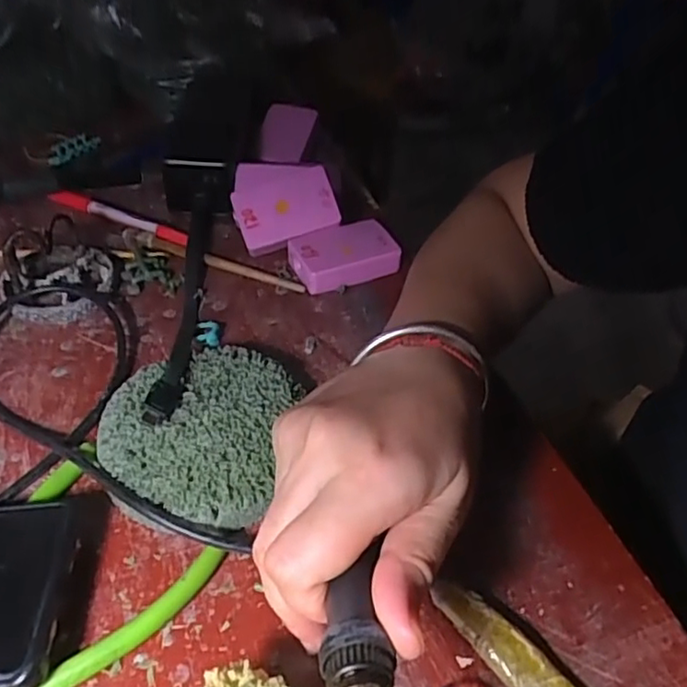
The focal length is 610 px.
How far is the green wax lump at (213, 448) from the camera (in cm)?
31.2
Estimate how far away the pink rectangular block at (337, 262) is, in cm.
42.4
